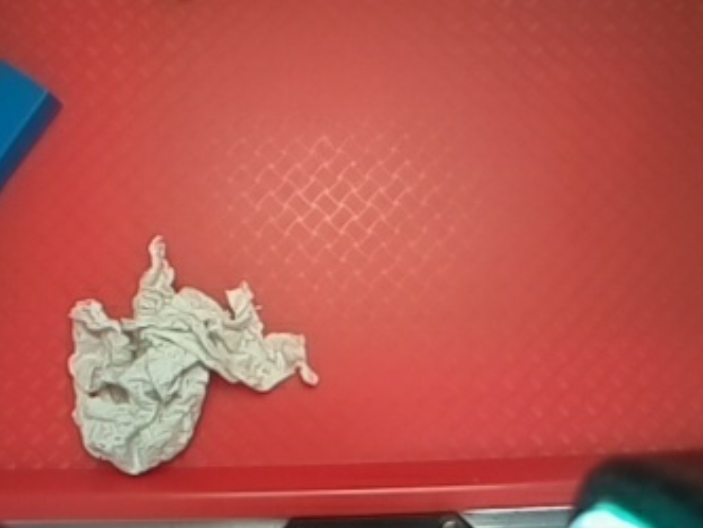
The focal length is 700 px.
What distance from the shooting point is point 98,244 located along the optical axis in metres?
0.29

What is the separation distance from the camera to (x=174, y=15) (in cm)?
30.7

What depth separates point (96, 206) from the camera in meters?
0.29

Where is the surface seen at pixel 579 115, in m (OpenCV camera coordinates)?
(0.100, -0.065, 0.314)

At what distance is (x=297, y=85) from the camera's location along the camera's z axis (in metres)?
0.31

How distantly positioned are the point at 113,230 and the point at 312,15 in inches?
5.00

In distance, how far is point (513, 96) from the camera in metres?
0.31

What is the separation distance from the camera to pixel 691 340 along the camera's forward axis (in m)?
0.30

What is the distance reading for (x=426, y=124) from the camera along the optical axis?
0.31m

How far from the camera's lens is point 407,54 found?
0.31 meters

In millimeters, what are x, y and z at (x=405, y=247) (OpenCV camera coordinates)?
(23, -7, 298)

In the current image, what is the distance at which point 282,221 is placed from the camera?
11.63 inches

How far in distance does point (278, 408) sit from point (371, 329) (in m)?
0.05

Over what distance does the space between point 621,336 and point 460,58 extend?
5.47 inches

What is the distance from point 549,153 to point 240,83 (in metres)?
0.14

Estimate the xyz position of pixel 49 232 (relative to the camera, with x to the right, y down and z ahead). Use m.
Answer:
(-0.126, -0.014, 0.287)

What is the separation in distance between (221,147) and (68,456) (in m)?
0.14

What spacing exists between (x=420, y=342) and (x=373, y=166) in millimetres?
77
